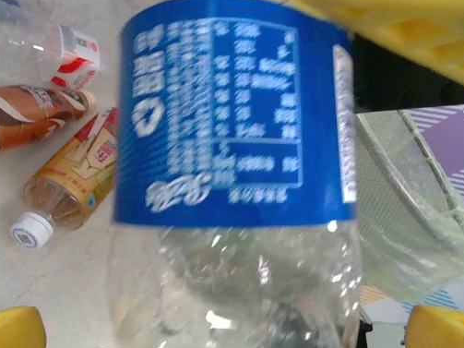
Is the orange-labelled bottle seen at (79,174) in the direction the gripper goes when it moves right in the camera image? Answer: no
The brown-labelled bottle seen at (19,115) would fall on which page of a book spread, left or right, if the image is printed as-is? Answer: left
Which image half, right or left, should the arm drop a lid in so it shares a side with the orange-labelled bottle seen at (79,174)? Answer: left
